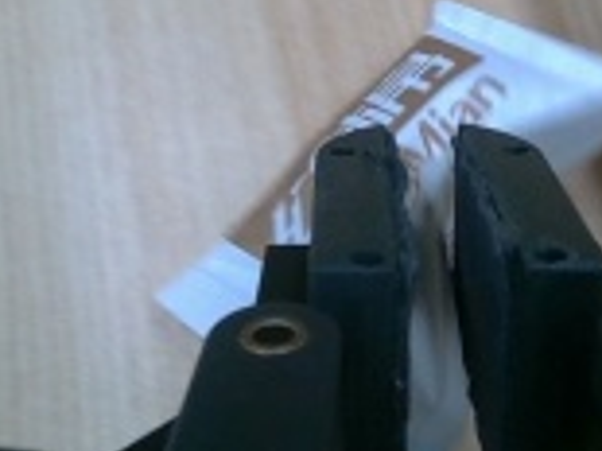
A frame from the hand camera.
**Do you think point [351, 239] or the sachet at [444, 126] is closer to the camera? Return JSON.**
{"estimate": "point [351, 239]"}

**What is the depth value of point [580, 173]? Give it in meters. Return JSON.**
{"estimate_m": 0.126}

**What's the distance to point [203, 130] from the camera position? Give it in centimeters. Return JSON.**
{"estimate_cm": 13.7}

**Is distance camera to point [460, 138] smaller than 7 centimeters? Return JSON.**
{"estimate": false}

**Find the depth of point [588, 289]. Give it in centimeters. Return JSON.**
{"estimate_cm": 7.1}

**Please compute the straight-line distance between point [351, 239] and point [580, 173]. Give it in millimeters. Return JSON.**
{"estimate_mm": 61}

